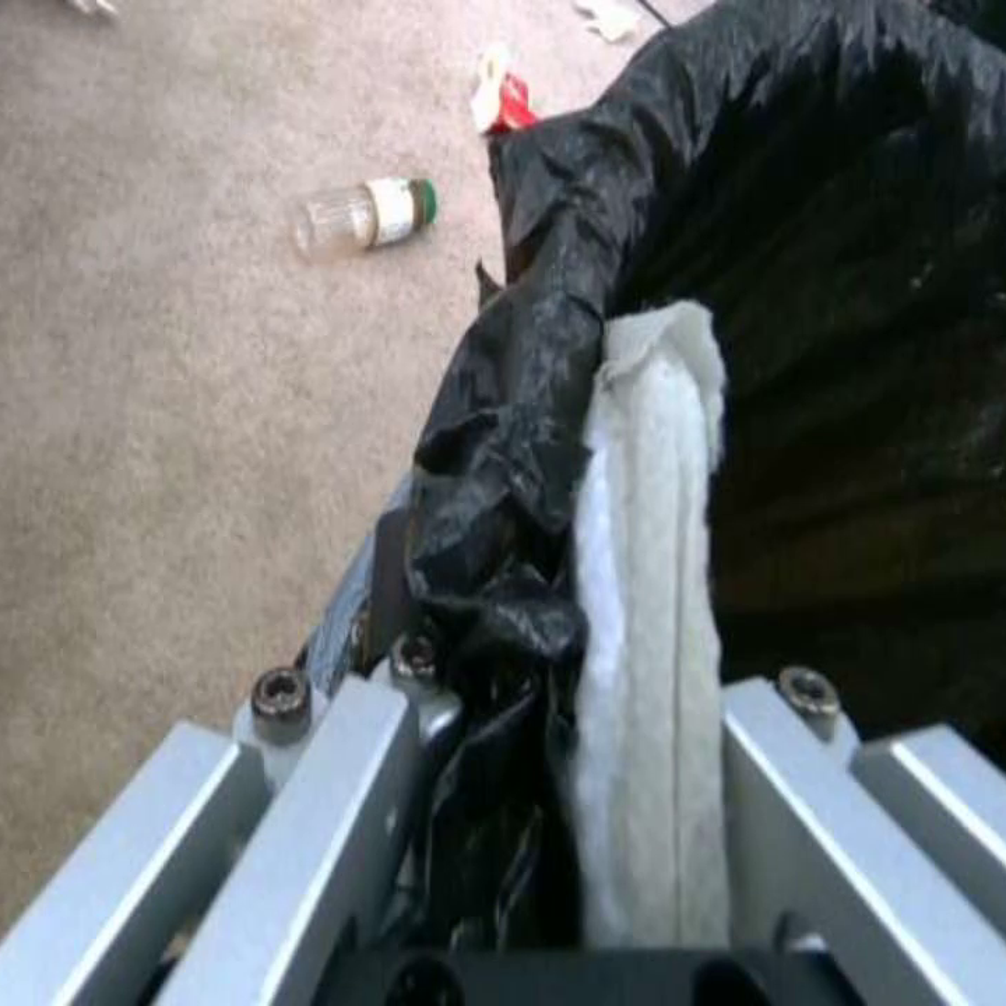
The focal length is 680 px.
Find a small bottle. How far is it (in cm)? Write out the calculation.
Position in the image: (365, 215)
Edges: (294, 231), (438, 205)
Size in the image = √((438 - 294)² + (231 - 205)²) = 146 px
Actual size ≈ 16.5 cm
Distance from the camera = focal length · actual size / size in the image = 680 · 16.5 / 146 = 76.8 cm
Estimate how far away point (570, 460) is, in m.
0.107
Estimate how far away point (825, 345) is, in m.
0.177
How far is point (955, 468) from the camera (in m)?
0.179
